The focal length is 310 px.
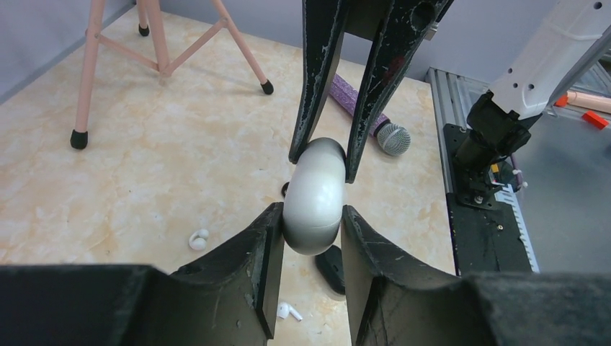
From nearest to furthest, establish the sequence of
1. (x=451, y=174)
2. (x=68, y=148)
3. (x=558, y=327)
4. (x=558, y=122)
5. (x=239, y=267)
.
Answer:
1. (x=558, y=327)
2. (x=239, y=267)
3. (x=68, y=148)
4. (x=451, y=174)
5. (x=558, y=122)

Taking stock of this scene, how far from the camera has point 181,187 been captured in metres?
0.433

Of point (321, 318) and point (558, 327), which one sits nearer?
point (558, 327)

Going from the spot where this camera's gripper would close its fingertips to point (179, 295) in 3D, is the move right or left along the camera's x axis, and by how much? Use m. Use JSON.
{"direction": "left", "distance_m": 0.018}

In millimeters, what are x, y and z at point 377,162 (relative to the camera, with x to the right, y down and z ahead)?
(114, -18, 536)

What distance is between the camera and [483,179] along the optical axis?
0.536m

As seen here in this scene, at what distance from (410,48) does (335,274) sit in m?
0.304

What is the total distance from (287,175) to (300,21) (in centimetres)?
43.1

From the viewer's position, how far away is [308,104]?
0.446 ft

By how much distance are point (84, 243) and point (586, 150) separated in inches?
36.65

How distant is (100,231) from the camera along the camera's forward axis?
1.226 feet

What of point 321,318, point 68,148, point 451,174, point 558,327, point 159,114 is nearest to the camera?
point 558,327

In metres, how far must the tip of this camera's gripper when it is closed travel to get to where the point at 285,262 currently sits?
0.265

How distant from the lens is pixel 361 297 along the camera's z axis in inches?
3.14

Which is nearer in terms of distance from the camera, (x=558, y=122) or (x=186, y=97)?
(x=186, y=97)

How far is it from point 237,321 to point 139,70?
0.630m

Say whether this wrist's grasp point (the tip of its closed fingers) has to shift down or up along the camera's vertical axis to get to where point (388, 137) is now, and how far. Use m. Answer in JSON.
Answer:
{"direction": "up", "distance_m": 0.080}

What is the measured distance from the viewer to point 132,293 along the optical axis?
0.107 feet

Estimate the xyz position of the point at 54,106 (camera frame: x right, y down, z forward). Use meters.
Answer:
(-0.400, -0.104, 0.480)

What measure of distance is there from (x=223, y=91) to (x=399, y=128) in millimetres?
325

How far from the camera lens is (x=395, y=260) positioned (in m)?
0.082

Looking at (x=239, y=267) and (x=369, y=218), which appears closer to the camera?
(x=239, y=267)

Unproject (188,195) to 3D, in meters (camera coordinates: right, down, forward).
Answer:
(-0.168, 0.031, 0.427)

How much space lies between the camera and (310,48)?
0.411 feet

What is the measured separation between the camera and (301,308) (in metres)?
0.362

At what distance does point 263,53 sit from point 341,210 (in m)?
0.627

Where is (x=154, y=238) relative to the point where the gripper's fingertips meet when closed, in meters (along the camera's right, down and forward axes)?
(-0.192, 0.062, 0.231)
